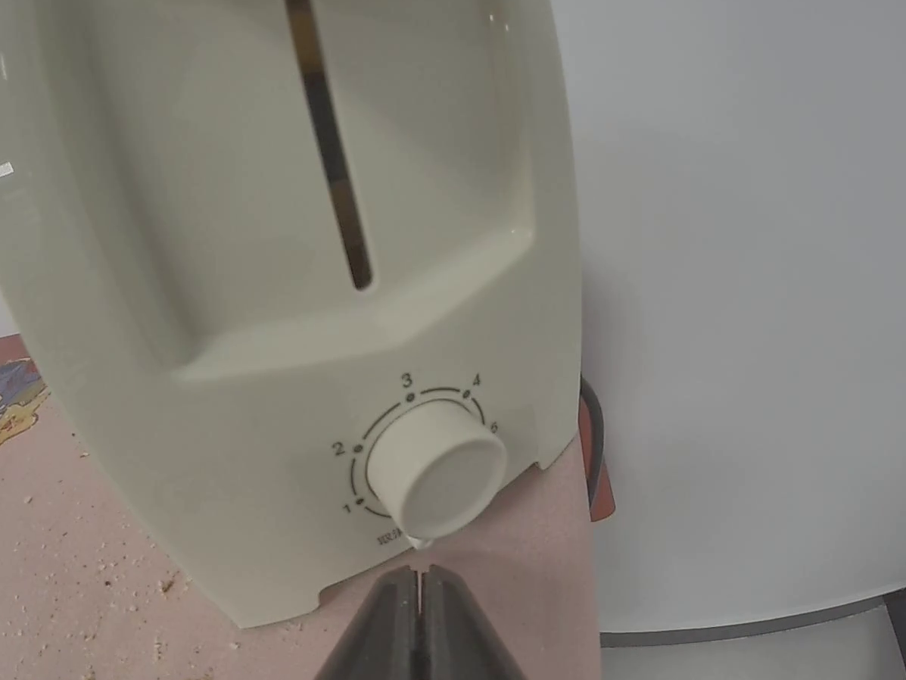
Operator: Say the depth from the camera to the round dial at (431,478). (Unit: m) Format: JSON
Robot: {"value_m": 0.079}
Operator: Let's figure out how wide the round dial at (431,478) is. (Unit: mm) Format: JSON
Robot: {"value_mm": 27}
